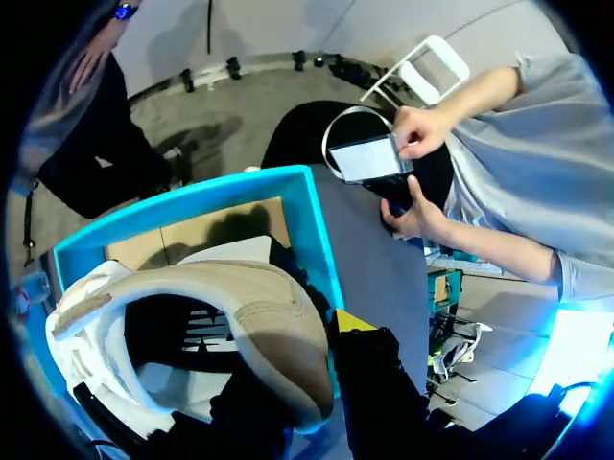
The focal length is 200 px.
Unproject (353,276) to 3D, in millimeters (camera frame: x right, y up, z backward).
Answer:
(64, -79, -382)

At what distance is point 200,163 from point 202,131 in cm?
21.3

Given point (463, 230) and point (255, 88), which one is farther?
point (255, 88)

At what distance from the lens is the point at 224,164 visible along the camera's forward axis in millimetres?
976

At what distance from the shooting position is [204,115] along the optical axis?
0.923 m

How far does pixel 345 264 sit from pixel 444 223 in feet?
0.638

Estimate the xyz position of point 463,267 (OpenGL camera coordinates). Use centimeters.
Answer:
(87.7, -19.7, -100.1)

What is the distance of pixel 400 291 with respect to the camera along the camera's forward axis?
1.410ft

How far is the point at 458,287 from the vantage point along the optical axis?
1532 mm

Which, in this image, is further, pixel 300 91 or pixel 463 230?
pixel 300 91

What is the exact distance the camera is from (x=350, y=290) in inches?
14.96

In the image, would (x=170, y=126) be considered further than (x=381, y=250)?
Yes

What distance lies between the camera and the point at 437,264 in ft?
3.976

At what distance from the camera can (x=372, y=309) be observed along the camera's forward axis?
0.399 metres

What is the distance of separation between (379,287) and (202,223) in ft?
1.178

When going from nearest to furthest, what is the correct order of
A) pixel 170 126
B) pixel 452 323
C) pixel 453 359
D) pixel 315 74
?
pixel 170 126, pixel 453 359, pixel 315 74, pixel 452 323

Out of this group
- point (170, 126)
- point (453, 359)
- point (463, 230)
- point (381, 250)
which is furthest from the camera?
point (453, 359)

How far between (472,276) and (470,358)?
0.797 m

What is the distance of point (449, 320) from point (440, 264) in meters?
0.723

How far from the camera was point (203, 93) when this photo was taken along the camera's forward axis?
0.911 m

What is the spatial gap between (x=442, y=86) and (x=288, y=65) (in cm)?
141.2

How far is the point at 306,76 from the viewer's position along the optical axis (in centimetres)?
117.9

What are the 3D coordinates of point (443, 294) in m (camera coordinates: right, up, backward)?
(1.172, -0.563, -1.611)
